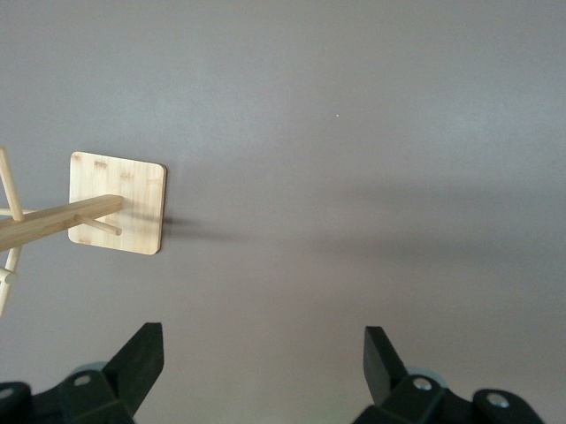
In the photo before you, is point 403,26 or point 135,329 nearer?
point 403,26

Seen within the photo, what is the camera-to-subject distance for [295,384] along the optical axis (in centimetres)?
65.1

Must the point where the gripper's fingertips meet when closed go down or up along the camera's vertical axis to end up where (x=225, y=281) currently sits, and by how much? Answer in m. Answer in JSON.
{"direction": "down", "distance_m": 0.056}

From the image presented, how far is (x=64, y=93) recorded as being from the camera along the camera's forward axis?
0.57m

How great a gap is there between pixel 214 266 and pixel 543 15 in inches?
25.95

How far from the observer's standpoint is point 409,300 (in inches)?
24.07

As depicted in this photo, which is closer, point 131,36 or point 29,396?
point 29,396

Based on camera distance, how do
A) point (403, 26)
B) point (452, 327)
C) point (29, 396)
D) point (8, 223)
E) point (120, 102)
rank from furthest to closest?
point (452, 327)
point (120, 102)
point (403, 26)
point (8, 223)
point (29, 396)

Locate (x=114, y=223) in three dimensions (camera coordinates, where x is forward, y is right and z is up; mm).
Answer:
(597, -300, -13)

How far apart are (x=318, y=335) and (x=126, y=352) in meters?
0.55

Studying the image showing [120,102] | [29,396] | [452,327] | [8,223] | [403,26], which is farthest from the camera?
[452,327]

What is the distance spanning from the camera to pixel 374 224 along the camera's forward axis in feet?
1.93

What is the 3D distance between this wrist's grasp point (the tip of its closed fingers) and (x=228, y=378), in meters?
0.56

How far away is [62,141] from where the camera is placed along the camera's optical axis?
58.1cm

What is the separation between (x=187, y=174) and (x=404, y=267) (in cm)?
41.0

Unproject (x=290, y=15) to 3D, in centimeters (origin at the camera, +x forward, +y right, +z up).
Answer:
(53.1, 0.7, 31.3)

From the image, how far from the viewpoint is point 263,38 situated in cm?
53.9

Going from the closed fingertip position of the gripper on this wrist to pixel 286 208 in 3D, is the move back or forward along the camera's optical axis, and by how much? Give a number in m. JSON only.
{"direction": "forward", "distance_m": 0.425}

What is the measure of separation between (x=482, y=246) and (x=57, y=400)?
24.98 inches

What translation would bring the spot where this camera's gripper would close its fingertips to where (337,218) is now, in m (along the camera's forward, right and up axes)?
(0.424, 0.099, 0.057)

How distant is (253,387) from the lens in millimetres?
656

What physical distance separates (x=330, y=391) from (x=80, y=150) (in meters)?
0.63

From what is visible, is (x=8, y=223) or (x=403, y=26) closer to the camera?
(x=8, y=223)

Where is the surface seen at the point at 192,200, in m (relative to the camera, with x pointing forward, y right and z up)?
(0.592, -0.161, 0.027)

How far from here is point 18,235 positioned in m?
0.36

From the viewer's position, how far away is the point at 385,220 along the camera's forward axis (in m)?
0.59

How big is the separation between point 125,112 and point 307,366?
55.5cm
